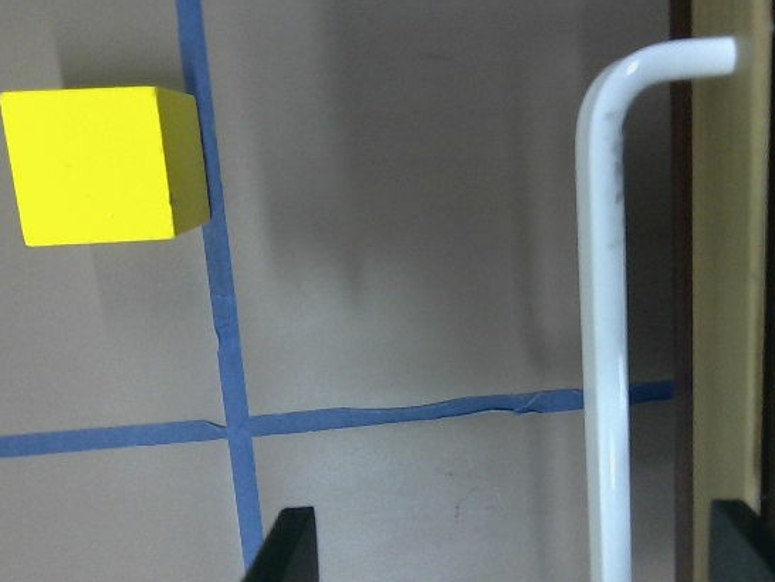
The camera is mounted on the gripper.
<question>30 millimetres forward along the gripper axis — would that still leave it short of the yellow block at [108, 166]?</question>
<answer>yep</answer>
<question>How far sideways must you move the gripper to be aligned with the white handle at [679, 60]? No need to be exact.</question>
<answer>That's 3 centimetres right.</answer>
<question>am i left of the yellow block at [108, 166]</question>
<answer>nope</answer>
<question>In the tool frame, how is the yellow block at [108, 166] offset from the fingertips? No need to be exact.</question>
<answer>Shift 13 centimetres left, 9 centimetres up and 7 centimetres forward.</answer>
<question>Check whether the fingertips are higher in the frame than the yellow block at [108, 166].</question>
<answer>Nope.</answer>
